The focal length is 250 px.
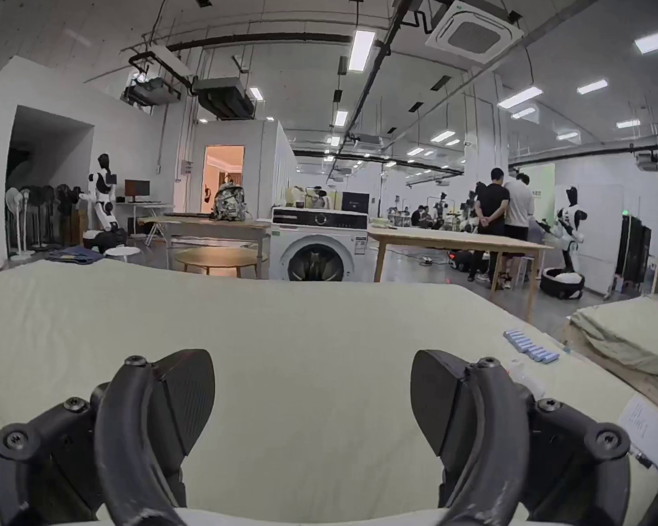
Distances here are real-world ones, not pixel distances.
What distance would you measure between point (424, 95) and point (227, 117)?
22.231 ft

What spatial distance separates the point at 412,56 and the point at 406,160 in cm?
391.1

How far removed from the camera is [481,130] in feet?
17.325

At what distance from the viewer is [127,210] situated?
172.51 inches

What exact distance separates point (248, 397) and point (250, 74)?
29.046 feet

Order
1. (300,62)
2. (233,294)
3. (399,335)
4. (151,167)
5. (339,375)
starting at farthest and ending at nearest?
(300,62)
(151,167)
(233,294)
(399,335)
(339,375)

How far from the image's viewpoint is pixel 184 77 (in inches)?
154.63

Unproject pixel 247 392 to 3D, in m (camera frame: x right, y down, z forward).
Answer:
(-0.135, 0.224, 0.378)

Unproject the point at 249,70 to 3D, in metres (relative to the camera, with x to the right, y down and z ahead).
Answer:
(-2.410, -5.930, 5.900)

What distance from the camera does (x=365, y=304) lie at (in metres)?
0.834

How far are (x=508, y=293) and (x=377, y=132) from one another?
850.8cm

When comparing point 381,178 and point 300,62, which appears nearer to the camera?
point 300,62

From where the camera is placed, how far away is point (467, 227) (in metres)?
4.178

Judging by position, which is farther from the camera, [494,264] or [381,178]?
[381,178]

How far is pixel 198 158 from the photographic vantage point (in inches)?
226.51

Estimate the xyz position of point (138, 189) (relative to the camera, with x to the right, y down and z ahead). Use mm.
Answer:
(-4180, -1546, 4247)

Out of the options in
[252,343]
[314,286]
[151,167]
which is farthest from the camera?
[151,167]

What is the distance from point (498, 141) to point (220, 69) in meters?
8.298

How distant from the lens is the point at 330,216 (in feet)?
4.831

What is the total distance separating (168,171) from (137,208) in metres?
1.309

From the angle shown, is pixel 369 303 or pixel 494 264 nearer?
pixel 369 303

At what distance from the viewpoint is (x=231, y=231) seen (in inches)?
61.57

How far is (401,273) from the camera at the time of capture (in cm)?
391.1
